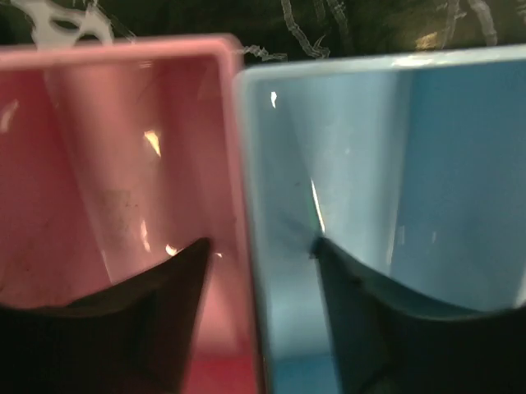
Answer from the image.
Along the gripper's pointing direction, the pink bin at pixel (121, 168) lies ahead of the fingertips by 1.7 centimetres.
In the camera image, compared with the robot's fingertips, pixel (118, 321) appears lower.
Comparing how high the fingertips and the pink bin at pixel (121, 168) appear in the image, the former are lower.
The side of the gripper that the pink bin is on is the left.
